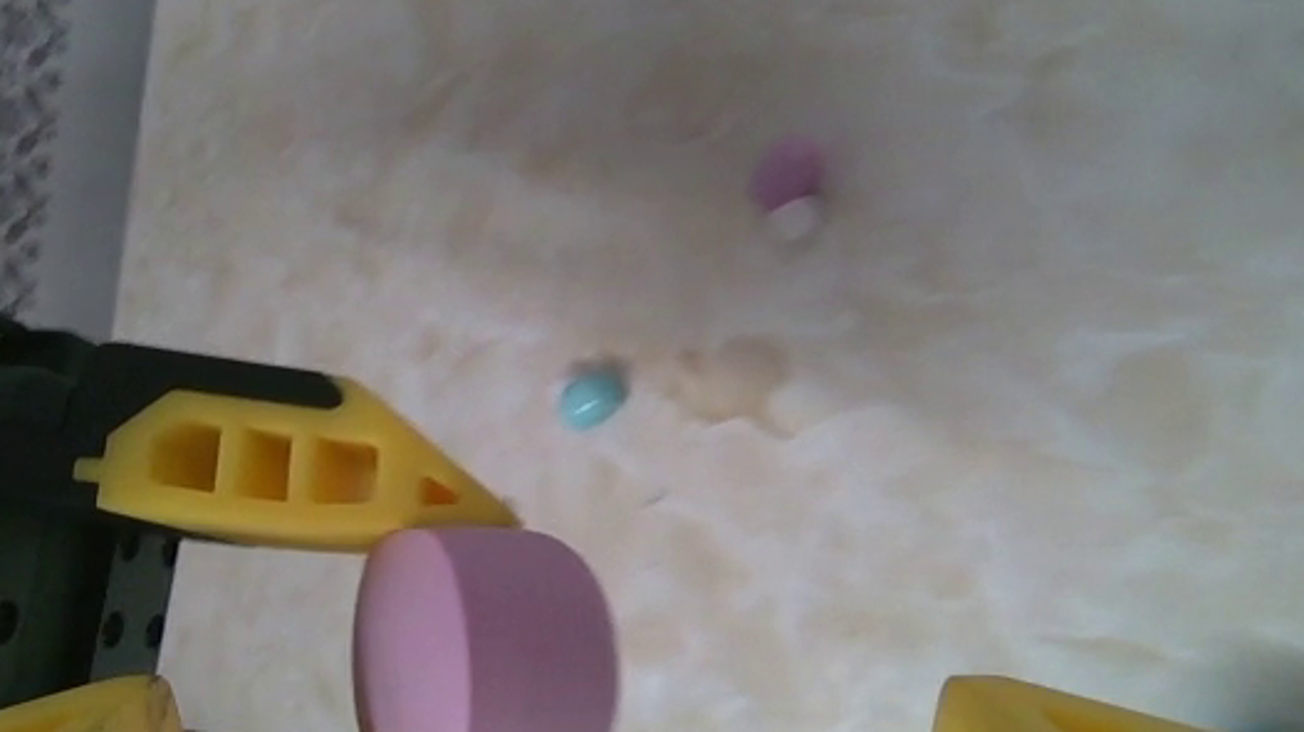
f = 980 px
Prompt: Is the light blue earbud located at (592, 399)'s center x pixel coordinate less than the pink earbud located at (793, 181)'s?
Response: yes

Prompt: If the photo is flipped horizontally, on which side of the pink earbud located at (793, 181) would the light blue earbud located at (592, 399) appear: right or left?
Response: right

